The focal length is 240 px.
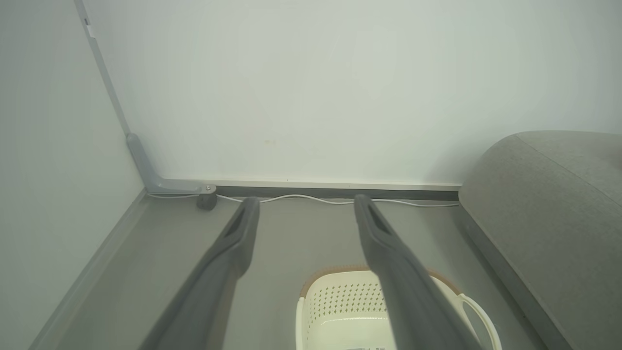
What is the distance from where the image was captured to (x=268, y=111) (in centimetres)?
65.4

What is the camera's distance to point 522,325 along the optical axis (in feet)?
1.72

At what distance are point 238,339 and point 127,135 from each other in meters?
0.60

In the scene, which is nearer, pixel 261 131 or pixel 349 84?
pixel 349 84

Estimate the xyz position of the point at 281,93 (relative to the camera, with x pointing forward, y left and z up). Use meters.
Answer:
(0.623, 0.085, 0.241)

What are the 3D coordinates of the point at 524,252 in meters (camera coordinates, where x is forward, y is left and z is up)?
(0.489, -0.447, -0.144)

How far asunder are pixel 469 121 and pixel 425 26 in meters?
0.32

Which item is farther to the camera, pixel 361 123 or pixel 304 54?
pixel 361 123

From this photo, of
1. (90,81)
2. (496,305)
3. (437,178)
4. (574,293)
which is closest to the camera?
(574,293)

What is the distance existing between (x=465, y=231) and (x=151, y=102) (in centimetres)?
101.6

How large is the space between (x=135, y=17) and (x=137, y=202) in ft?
1.59

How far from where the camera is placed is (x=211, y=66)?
57.4cm

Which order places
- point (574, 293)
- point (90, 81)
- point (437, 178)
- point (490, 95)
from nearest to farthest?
point (574, 293) → point (90, 81) → point (490, 95) → point (437, 178)

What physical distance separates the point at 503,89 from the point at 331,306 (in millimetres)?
728

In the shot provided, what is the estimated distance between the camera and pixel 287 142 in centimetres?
71.9

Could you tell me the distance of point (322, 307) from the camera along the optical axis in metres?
0.49

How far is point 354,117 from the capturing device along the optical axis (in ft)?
2.22

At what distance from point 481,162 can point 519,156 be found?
0.11 m

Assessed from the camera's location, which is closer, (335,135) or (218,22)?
(218,22)

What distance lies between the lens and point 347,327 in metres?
0.50

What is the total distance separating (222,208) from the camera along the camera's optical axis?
0.78 m

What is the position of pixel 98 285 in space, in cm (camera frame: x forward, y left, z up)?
(54.6, 52.4, -24.5)

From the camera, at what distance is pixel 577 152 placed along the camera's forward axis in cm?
45.7
